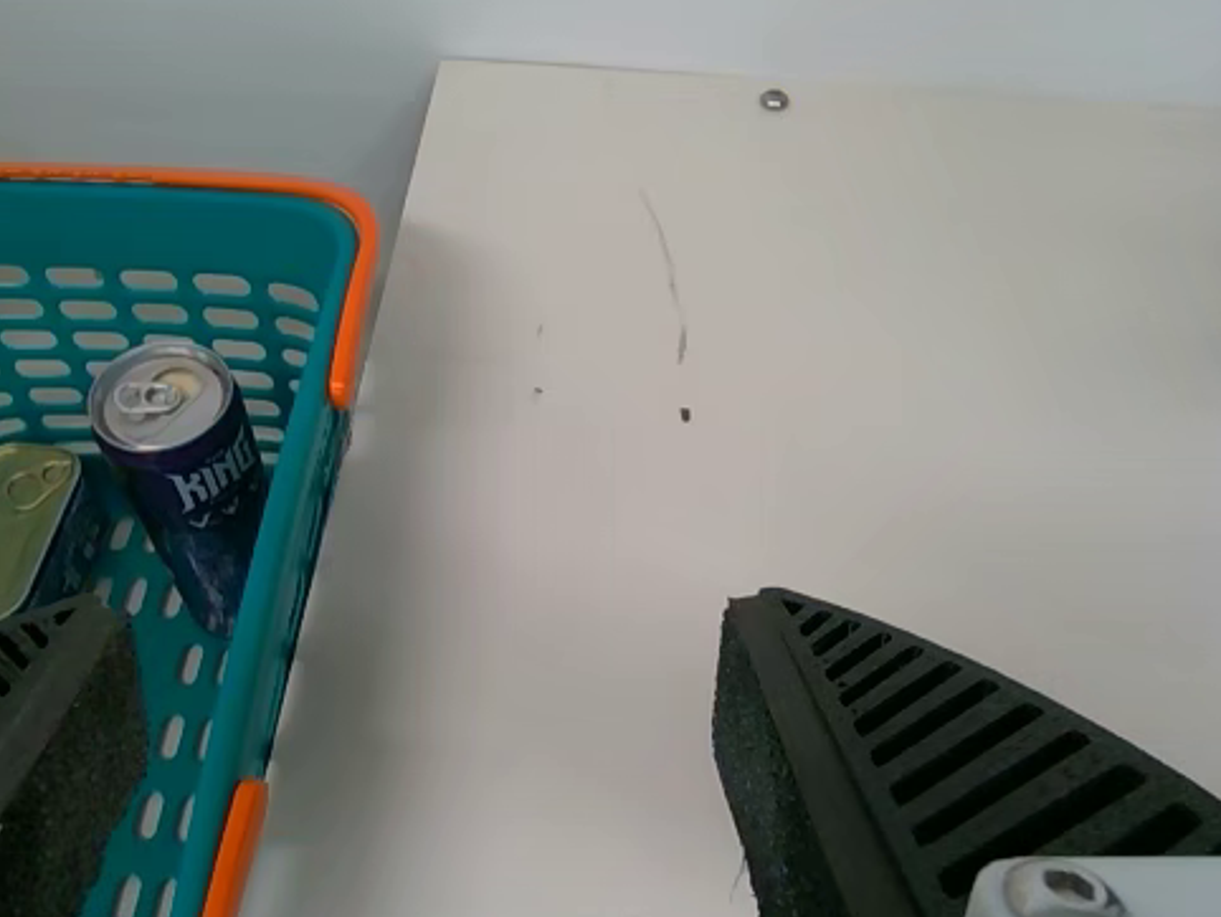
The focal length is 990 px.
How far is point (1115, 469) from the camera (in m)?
0.370
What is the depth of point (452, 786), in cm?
30.7
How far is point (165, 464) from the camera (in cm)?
36.6
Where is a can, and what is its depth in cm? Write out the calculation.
Position in the image: (168, 409)
Endpoints: (137, 513), (257, 453)
Apparent size = √((257 − 137)² + (513 − 453)²) = 134 px
Actual size ≈ 5.3 cm
Distance = focal length × actual size ÷ apparent size = 990 × 5.3 ÷ 134 = 39.2 cm
